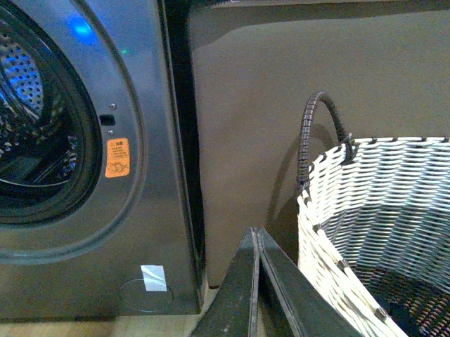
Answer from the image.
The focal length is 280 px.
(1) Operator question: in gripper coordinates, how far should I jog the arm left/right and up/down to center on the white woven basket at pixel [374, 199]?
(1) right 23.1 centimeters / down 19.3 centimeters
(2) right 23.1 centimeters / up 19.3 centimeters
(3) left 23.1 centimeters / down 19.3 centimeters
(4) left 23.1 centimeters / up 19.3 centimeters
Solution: (1) right 23.1 centimeters / down 19.3 centimeters
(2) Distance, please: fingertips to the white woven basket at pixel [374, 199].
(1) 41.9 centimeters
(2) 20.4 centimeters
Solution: (1) 41.9 centimeters
